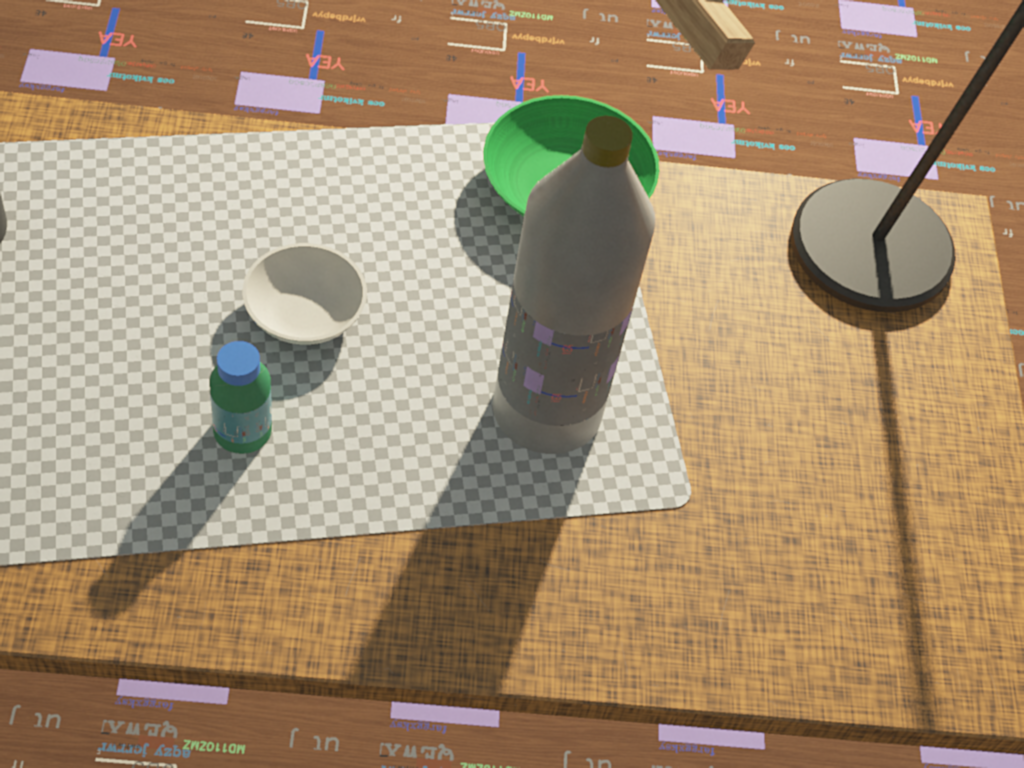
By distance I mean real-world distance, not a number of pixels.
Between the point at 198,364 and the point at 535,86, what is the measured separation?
1.31 meters

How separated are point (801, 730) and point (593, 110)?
1.883ft

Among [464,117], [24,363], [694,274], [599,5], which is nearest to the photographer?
[24,363]

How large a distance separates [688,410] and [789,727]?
10.53 inches

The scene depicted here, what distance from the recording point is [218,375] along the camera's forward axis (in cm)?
114.8

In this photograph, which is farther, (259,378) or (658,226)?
(658,226)

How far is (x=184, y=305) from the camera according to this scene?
127.7cm

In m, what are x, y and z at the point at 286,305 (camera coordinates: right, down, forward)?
(-0.182, -0.063, 1.282)

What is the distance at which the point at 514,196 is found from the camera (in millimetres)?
1367

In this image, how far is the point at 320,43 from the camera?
96.53 inches

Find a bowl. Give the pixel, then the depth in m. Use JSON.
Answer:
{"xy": [304, 293], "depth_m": 1.291}

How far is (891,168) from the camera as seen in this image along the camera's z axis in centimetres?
242.9

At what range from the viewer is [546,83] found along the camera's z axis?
245.5 cm

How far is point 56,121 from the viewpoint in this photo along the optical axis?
4.512ft

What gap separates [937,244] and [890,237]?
0.136ft

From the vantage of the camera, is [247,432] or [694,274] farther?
[694,274]

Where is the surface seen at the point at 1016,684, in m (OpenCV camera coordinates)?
(0.369, 0.220, 1.164)

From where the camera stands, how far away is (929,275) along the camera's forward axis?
4.453 ft
